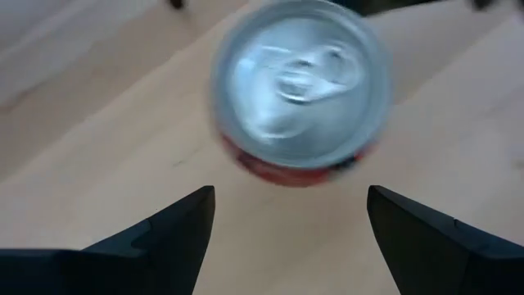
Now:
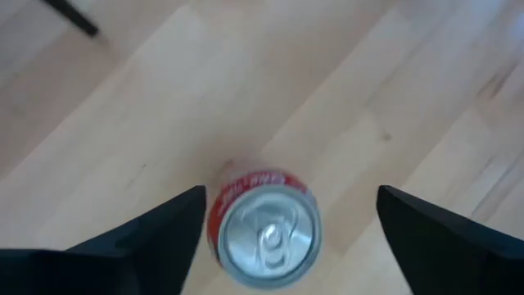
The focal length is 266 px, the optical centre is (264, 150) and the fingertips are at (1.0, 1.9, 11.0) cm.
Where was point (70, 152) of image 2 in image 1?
[130, 119]
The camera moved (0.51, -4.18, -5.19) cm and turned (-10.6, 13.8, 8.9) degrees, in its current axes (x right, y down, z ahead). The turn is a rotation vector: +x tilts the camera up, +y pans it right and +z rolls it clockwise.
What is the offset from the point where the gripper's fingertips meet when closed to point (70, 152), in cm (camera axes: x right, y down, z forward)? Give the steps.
In image 1: (130, 119)
Lens distortion: small
With the camera's turn undone = (130, 119) rotated by (10.6, -13.8, -8.9) degrees = (21, 89)
Parallax in y = 89 - 152 = -63 px
Pixels from centre = 89 - 150 = -61 px
Depth = (focal length * move down - pixels from centre * move ahead) / parallax = (266 * (-4.18) - (-61) * (-5.19)) / (-63) = (-1111.88 - 316.59) / (-63) = -1428.47 / (-63) = 22.7 cm
Right of the camera: about -16.8 cm
Down from the camera: about 0.1 cm
From the fingertips = (right, down, depth) - fingertips = (-16.8, 0.1, 22.7) - (1.0, 1.9, 11.0) = (-17.8, -1.8, 11.7) cm
Between the fingers? no
